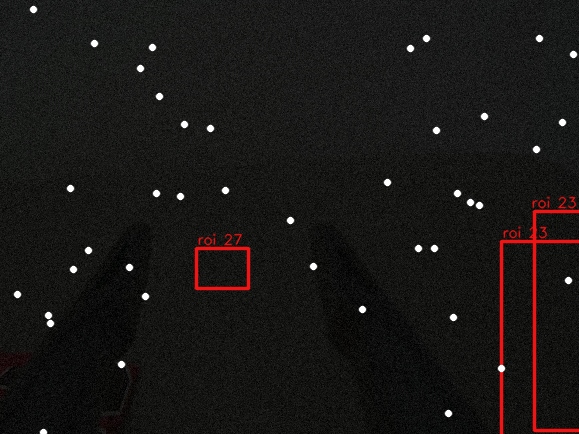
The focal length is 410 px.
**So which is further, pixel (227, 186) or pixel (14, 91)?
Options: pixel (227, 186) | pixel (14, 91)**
pixel (14, 91)

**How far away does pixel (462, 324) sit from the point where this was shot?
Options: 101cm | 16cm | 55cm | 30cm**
30cm

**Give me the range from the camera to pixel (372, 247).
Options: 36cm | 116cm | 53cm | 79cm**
36cm

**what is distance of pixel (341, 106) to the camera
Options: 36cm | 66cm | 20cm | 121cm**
66cm

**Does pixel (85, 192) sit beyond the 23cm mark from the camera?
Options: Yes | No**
Yes

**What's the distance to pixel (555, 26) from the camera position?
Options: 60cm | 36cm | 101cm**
60cm

